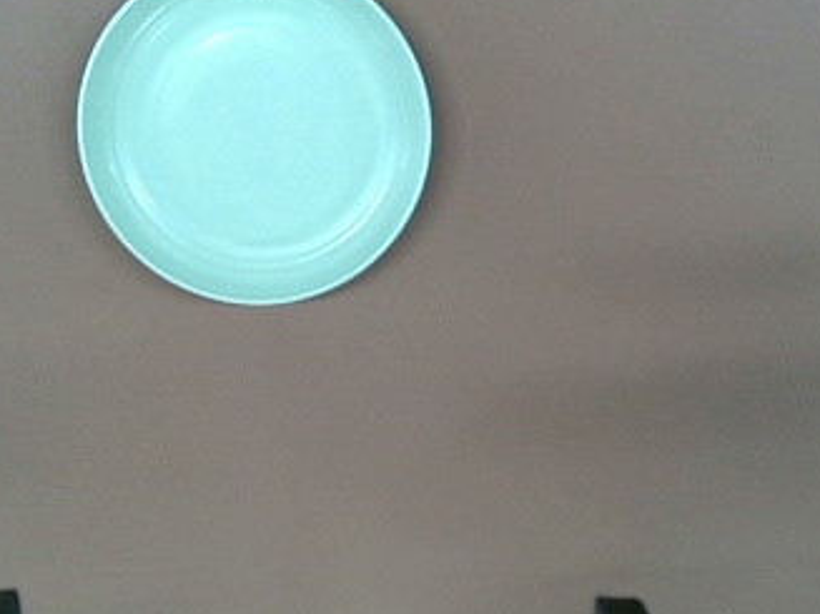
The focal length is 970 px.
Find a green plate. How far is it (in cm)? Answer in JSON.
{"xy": [254, 129], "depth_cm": 56.6}
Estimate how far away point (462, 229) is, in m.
0.587
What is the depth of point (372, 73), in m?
0.554
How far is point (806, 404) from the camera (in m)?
0.615
